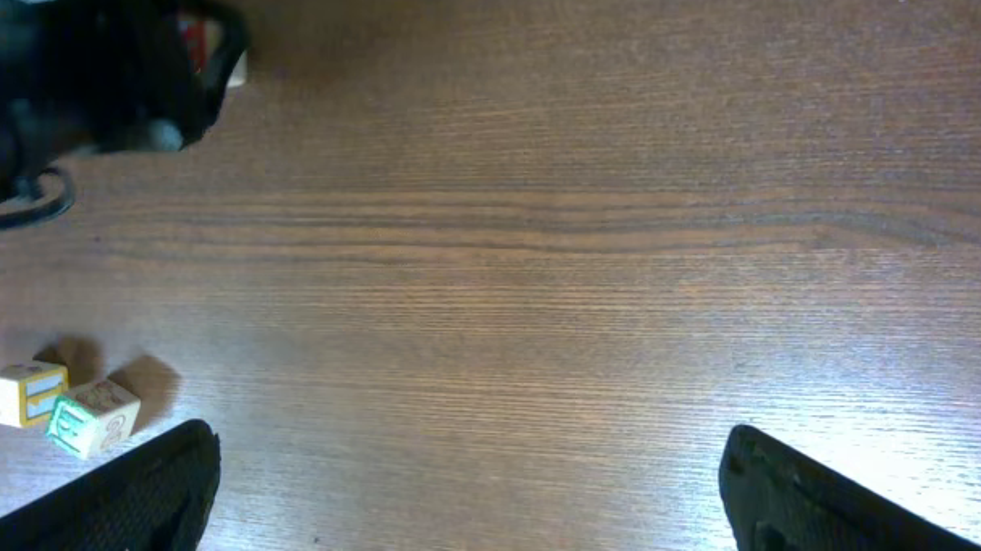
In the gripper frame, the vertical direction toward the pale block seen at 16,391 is down.
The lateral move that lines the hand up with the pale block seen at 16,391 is 26.1 cm left.
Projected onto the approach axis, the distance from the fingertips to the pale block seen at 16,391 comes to 16.7 cm.
